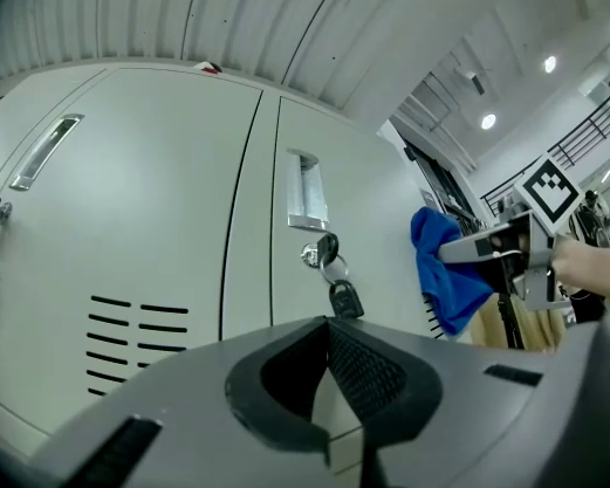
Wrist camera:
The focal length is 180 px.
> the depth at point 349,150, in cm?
24.5 cm
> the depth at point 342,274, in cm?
14.8 cm
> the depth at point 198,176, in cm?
12.9 cm
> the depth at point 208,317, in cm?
9.8 cm
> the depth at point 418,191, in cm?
29.6 cm
